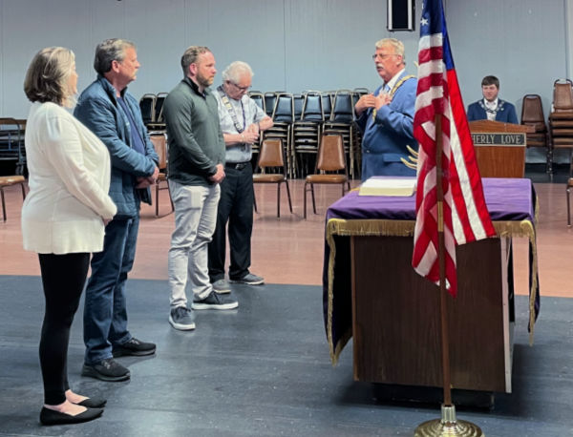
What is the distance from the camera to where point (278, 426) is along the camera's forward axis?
320 cm

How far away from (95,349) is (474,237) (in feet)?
5.91

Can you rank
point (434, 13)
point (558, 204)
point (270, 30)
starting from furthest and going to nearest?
1. point (270, 30)
2. point (558, 204)
3. point (434, 13)

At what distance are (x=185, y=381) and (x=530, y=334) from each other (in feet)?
5.05

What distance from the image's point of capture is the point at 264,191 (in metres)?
11.2

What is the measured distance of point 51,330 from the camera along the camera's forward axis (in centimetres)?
321

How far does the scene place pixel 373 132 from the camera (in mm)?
4809

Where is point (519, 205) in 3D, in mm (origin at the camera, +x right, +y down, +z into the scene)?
(920, -51, 3309)

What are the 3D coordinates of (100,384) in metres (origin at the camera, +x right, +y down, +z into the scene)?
(-0.82, 0.74, 3.71)

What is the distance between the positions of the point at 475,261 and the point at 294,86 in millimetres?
11318

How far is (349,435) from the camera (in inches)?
122

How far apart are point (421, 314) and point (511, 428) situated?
0.55 m

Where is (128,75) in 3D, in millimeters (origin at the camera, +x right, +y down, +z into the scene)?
(-734, -663, 3900)

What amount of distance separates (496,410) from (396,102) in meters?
1.98

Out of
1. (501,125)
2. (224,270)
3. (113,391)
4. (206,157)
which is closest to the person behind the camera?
(113,391)

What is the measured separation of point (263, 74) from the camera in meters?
14.4

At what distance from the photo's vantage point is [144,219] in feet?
29.2

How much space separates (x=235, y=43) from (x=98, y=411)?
11.8 m

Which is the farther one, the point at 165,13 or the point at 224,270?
the point at 165,13

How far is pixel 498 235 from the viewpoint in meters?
3.18

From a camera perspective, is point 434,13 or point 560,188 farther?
point 560,188

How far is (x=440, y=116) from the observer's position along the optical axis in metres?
2.99

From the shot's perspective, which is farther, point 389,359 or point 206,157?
point 206,157
